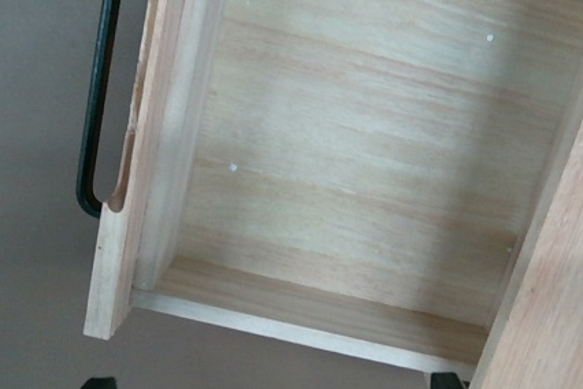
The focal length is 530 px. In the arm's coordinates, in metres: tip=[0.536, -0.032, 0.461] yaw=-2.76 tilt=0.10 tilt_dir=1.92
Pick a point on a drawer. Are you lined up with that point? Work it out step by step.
Drawer: at (363, 125)
Spot straight below the gripper: (293, 170)
Gap right in the picture ≈ 0.054 m
Gap up in the picture ≈ 0.034 m
Picture right, in the arm's axes = (cos(yaw), sin(yaw)) = (cos(-2.76), sin(-2.76)) = (-0.928, -0.372)
Picture up, in the arm's axes = (-sin(yaw), cos(yaw)) = (0.372, -0.928)
Move = gap right × picture right + gap up × picture up = 0.054 × (-0.928, -0.372) + 0.034 × (0.372, -0.928) = (-0.037, -0.052) m
Target = tip + move = (0.536, -0.032) + (-0.037, -0.052) = (0.499, -0.084) m
Distance to move = √((-0.037)² + (-0.052)²) = 0.064 m
Lined up (within 0.02 m)? 0.064 ≥ 0.02, so no
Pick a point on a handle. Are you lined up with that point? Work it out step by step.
Handle: at (99, 85)
Spot straight below the gripper: (293, 170)
Gap right in the picture ≈ -0.122 m
Gap up in the picture ≈ 0.069 m
Picture right, in the arm's axes = (cos(yaw), sin(yaw)) = (cos(-2.76), sin(-2.76)) = (-0.928, -0.372)
Picture up, in the arm's axes = (-sin(yaw), cos(yaw)) = (0.372, -0.928)
Move = gap right × picture right + gap up × picture up = -0.122 × (-0.928, -0.372) + 0.069 × (0.372, -0.928) = (0.139, -0.019) m
Target = tip + move = (0.536, -0.032) + (0.139, -0.019) = (0.675, -0.051) m
Distance to move = √(0.139² + (-0.019)²) = 0.140 m
Lined up (within 0.02 m)? 0.140 ≥ 0.02, so no
